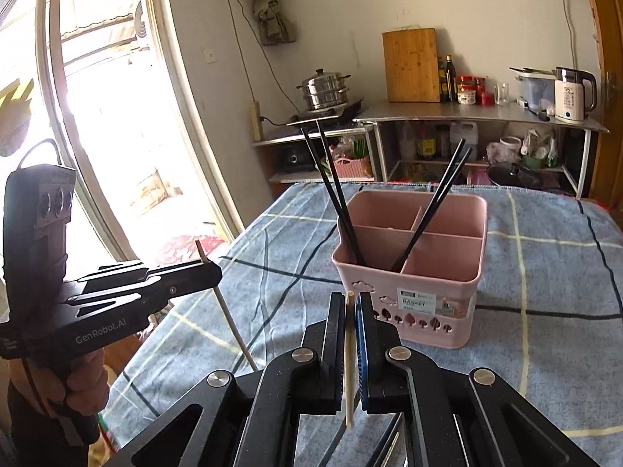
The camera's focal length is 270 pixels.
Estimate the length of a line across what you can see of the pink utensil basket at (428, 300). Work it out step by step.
Physical span ≈ 15.2 cm
Opposite edges: (335, 249), (480, 275)
Span in pixels = √((480 − 335)² + (275 − 249)²) = 147 px
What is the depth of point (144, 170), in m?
2.949
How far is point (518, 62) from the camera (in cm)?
101.3
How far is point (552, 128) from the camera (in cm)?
102.0
